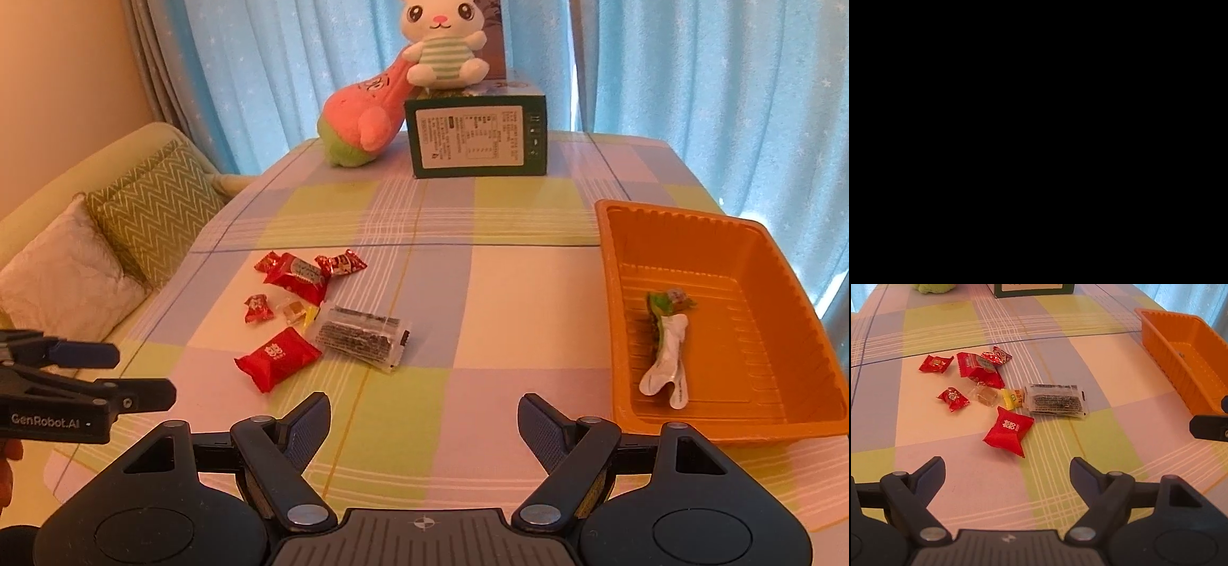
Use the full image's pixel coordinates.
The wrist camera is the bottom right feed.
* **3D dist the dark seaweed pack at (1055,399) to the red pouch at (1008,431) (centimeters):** 8
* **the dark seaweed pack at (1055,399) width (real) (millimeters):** 40
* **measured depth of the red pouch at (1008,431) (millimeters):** 283
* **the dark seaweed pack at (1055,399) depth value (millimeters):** 319
